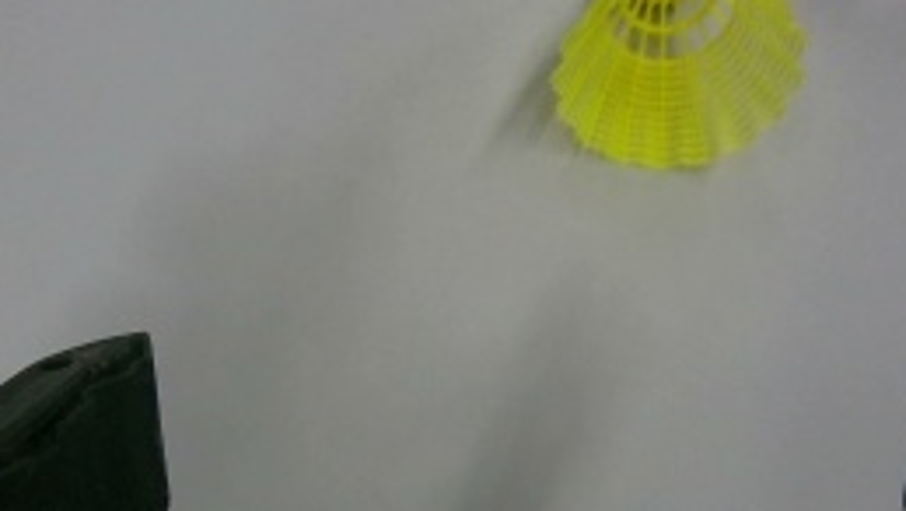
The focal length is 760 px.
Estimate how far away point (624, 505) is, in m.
0.202
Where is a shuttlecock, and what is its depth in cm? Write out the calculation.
Location: (680, 75)
Opposite edges: (595, 5), (775, 121)
Size in pixels = sqrt((775 - 595)^2 + (121 - 5)^2) = 214 px
Real size: about 6.0 cm
Depth = focal length * real size / size in pixels = 760 * 6.0 / 214 = 21.3 cm
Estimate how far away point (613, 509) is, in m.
0.202
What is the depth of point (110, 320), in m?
0.206
